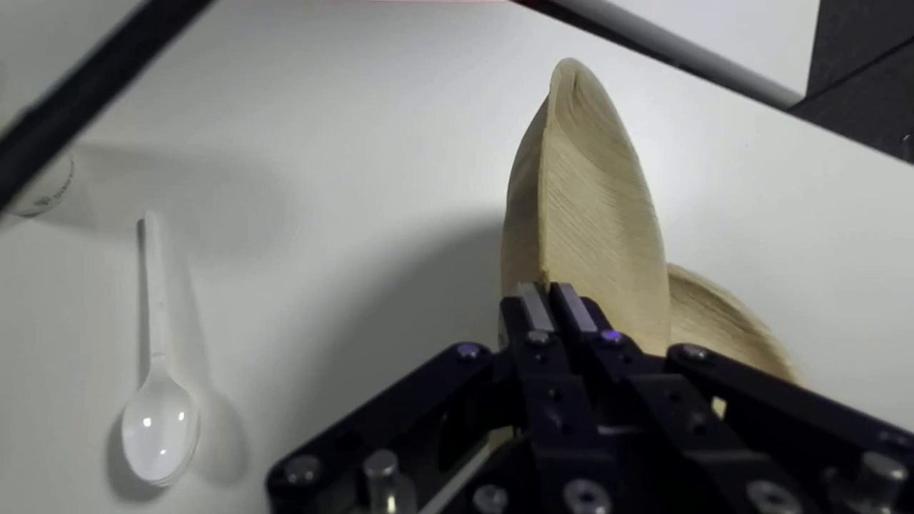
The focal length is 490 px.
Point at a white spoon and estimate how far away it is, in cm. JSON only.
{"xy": [160, 423], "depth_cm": 27.8}
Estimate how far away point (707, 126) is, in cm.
43.6
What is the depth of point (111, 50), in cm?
34.6
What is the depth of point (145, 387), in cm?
28.5
